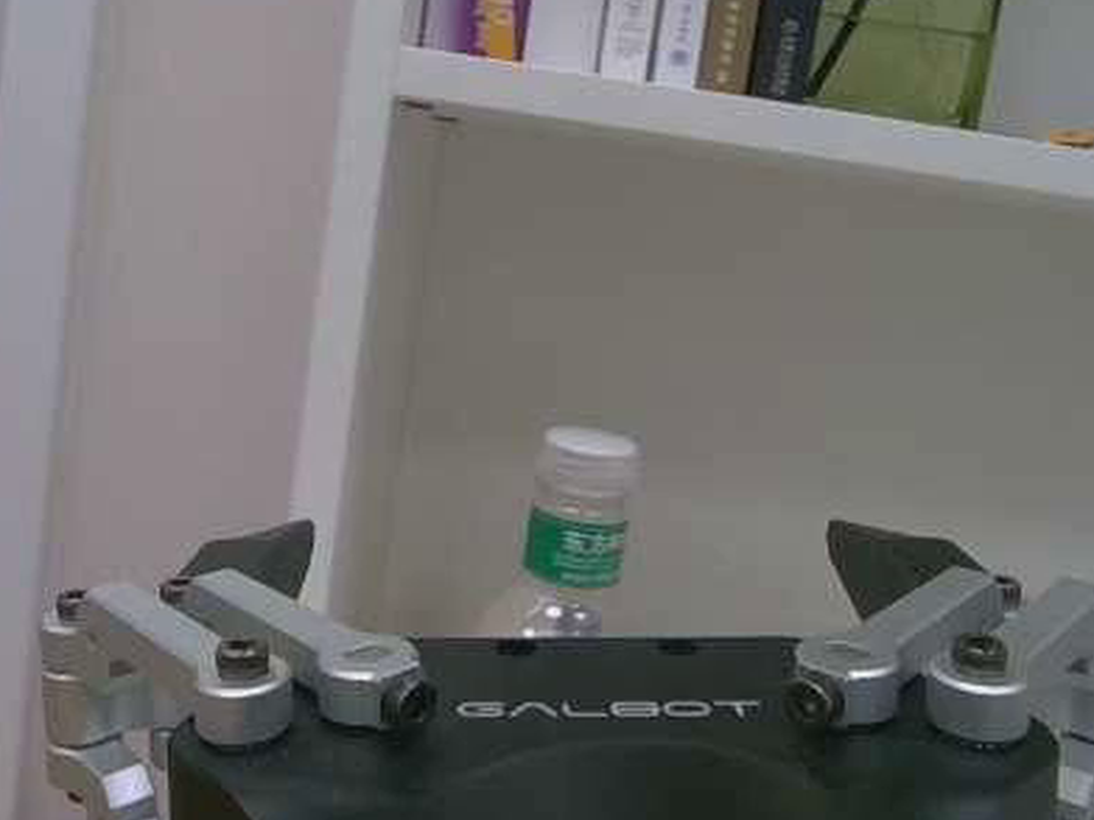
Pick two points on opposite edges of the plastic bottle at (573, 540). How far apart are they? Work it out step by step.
True size: about 3.8 cm
Edges: (526, 525), (622, 557)
Size in the image = sqrt((622 - 526)^2 + (557 - 525)^2) = 101 px
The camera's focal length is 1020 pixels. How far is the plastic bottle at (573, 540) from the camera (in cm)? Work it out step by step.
Distance = focal length * true size / size in the image = 1020 * 3.8 / 101 = 38.4 cm
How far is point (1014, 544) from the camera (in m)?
0.57
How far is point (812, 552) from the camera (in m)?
0.57
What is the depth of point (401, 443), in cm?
56.8
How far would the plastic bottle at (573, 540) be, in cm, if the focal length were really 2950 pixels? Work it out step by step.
Distance = focal length * true size / size in the image = 2950 * 3.8 / 101 = 111.0 cm
